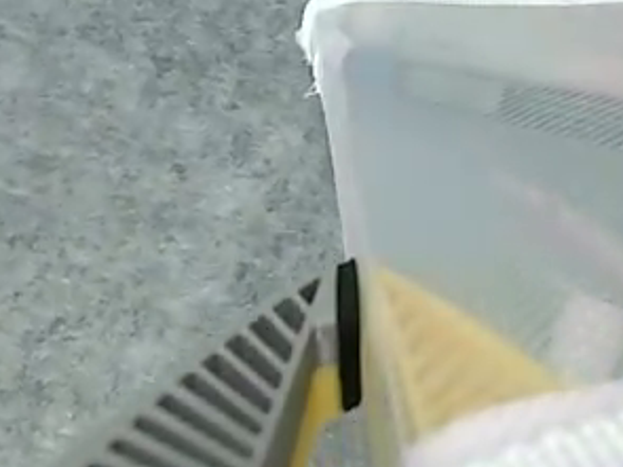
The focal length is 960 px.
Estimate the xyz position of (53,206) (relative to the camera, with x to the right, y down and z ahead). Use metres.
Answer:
(-0.071, -0.008, 0.274)

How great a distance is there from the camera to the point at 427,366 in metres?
0.084

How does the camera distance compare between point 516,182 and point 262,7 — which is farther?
point 262,7

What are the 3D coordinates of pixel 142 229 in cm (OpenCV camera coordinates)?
(-4.7, -0.1, 27.5)

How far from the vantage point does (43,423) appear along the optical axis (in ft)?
0.917

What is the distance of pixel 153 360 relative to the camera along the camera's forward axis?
0.277 metres

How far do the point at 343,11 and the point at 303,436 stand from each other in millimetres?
193

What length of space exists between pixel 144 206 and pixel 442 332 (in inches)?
7.64

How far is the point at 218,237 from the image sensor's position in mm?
274

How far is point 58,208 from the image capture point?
0.274 meters

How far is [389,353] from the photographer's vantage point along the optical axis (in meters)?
0.087

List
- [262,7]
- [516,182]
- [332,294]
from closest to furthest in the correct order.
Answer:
1. [332,294]
2. [516,182]
3. [262,7]

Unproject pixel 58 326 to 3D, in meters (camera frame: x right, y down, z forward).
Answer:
(-0.069, 0.025, 0.277)

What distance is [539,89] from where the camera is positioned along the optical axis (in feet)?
0.632

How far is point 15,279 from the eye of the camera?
10.89 inches

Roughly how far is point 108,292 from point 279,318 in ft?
0.622

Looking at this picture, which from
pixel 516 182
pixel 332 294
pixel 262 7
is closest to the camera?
pixel 332 294

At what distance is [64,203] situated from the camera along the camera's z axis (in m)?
0.274

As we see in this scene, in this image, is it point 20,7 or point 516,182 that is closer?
point 516,182

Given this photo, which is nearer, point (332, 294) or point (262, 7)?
point (332, 294)

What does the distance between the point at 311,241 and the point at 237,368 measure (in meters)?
0.189

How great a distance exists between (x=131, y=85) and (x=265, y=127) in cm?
3.8

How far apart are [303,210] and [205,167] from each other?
0.030 metres
